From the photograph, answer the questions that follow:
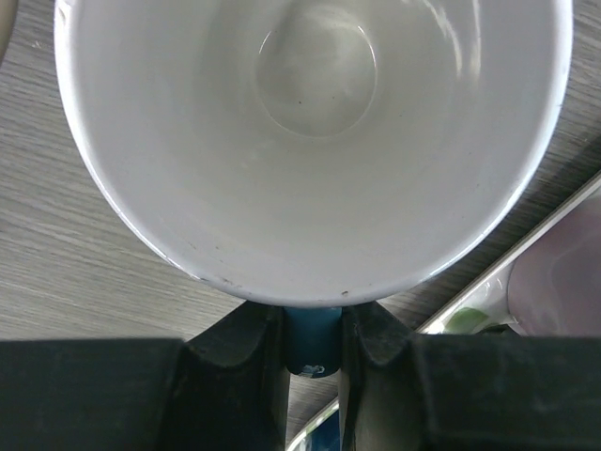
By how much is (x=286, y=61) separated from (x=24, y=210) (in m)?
0.135

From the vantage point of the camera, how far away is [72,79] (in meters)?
0.081

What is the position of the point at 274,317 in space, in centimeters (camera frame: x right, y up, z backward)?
(-0.6, -2.3, -10.2)

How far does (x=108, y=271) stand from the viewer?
19.9 cm

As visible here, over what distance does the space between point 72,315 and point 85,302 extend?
0.037 ft

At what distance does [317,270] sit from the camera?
0.300 feet

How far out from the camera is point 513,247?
0.584 feet

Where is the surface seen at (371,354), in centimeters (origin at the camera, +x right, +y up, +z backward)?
(1.2, -2.3, -7.0)

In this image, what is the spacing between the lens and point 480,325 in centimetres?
20.5

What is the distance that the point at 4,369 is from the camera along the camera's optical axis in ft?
0.110

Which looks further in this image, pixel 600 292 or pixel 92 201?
pixel 92 201

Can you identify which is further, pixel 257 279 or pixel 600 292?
pixel 600 292

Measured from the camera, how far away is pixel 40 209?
0.187 meters

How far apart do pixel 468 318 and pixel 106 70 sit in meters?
0.190

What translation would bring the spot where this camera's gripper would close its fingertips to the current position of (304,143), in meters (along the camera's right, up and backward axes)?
(-0.003, 0.050, -0.007)

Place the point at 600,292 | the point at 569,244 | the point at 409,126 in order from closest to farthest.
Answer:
1. the point at 409,126
2. the point at 600,292
3. the point at 569,244

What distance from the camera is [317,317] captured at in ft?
0.357

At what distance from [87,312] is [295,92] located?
0.150m

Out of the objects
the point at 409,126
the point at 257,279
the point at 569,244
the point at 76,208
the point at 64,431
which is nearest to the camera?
the point at 64,431

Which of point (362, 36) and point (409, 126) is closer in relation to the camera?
point (409, 126)

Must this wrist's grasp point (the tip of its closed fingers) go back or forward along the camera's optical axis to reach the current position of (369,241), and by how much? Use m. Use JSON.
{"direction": "back", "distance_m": 0.055}

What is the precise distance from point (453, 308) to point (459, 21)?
14.0cm

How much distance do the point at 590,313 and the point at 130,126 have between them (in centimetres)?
16.2

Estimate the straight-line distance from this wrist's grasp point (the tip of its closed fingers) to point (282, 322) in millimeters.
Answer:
40

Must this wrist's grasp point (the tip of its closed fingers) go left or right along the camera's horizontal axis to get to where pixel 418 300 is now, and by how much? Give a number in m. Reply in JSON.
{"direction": "right", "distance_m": 0.056}

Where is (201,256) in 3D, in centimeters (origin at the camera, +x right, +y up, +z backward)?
(-2.1, -0.7, -8.9)

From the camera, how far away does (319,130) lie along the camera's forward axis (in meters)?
0.161
